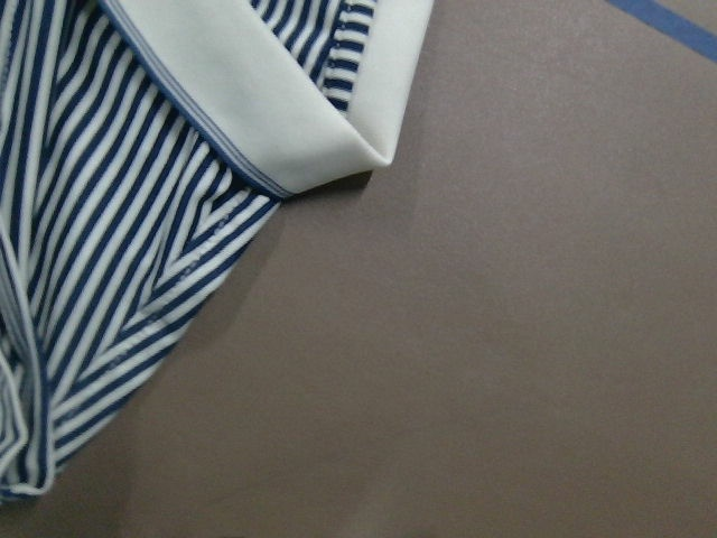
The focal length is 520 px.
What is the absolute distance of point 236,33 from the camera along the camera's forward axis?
0.173 m

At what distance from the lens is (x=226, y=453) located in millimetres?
181

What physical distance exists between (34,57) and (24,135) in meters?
0.026

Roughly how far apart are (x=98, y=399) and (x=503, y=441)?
14.4 cm

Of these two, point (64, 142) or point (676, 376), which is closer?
point (64, 142)

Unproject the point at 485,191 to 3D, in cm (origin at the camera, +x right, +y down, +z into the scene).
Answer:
(4.7, -2.8, 19.3)

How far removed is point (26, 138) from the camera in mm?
168

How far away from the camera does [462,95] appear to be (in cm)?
19.2

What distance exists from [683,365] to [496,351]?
7.7cm

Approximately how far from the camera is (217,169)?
17.6cm

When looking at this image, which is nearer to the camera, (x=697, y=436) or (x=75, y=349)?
(x=75, y=349)

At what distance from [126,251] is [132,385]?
0.045m

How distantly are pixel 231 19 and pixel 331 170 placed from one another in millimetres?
60

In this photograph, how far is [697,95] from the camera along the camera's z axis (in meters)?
0.204

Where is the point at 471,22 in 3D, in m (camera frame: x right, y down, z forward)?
(0.041, -0.091, 0.193)

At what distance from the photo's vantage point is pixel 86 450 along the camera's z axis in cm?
17.5

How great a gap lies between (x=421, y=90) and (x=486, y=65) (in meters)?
0.027

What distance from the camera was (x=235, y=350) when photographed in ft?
0.595

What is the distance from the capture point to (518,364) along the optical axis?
195mm

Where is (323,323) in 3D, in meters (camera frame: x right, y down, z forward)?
(-0.013, 0.020, 0.185)

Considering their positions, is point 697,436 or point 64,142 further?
point 697,436
